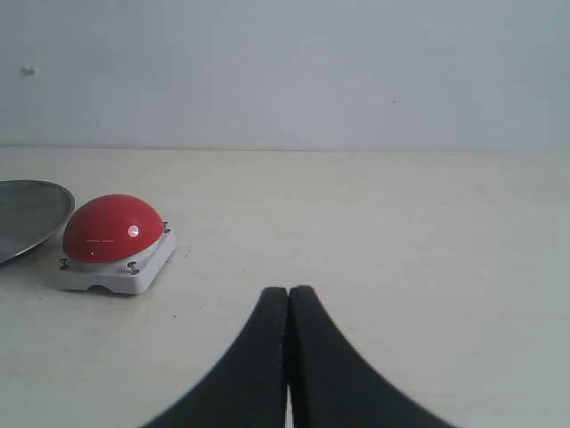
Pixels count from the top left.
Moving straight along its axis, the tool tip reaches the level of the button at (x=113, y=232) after 26.2 centimeters.
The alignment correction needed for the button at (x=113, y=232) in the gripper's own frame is 15.1 centimeters to the left and 9.4 centimeters down.
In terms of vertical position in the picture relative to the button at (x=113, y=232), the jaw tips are further down.
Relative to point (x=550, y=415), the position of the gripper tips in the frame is higher.
